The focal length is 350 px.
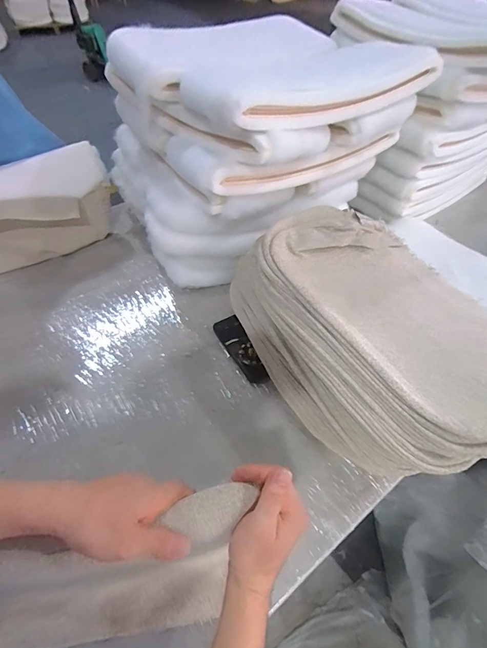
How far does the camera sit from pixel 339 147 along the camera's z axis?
67.3 cm

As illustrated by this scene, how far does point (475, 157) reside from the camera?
945 mm

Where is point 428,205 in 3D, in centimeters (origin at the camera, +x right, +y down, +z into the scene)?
(52.5, -33.6, 100.2)

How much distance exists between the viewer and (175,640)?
0.458 metres

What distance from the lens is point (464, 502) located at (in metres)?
0.974

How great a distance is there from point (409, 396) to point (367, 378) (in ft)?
0.185

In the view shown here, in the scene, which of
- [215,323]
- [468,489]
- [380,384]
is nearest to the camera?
[380,384]

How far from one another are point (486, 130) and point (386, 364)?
0.758 m

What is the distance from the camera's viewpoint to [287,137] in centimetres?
56.3

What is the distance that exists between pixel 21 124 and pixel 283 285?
0.717 m

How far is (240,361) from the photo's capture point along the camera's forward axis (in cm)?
72.6

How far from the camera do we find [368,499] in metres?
0.583

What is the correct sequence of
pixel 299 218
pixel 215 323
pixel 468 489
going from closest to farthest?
1. pixel 299 218
2. pixel 215 323
3. pixel 468 489

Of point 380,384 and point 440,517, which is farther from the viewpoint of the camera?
point 440,517

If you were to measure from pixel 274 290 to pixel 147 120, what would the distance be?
0.426 meters

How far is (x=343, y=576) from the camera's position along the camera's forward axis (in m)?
1.115

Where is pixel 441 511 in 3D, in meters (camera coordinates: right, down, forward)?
(0.565, 0.535, 1.010)

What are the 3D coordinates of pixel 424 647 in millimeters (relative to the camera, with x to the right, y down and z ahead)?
(431, 772, 843)

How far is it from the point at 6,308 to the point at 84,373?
0.282 metres

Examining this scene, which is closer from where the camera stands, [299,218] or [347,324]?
[347,324]

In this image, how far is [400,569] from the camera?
101.4 centimetres

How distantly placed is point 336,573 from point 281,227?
1.102 m

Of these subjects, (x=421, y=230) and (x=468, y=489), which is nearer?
(x=421, y=230)
